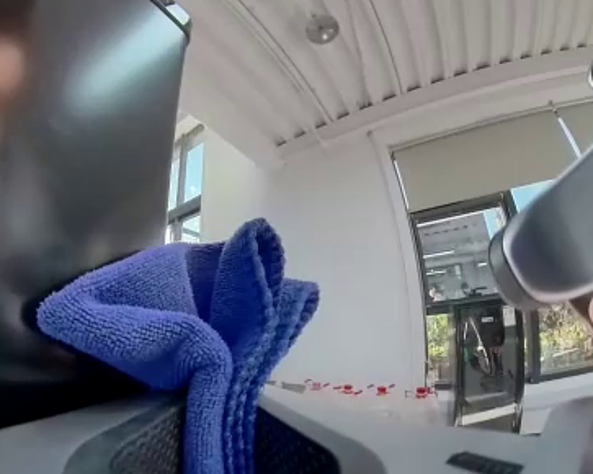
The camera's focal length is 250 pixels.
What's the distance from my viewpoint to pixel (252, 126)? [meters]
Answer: 2.41 m
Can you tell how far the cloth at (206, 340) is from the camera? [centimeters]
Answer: 8 cm
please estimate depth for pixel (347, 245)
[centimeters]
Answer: 233 cm
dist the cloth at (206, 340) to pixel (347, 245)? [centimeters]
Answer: 230 cm
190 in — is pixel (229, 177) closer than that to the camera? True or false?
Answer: true
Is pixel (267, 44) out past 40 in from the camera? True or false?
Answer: true
